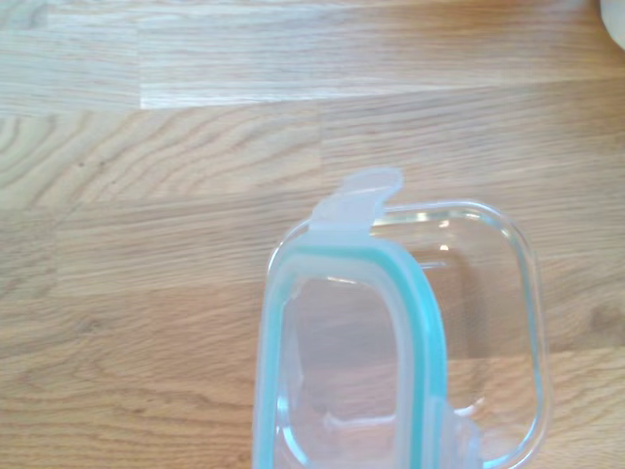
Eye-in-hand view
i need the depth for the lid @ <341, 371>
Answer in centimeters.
It's 32.0 cm away.
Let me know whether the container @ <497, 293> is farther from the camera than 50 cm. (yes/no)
no
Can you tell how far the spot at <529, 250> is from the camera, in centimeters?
I'd say 33.0 cm.
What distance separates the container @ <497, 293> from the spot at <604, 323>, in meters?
approx 0.061 m
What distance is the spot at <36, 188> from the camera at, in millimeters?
327 mm.
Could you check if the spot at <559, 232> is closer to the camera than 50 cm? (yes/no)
yes
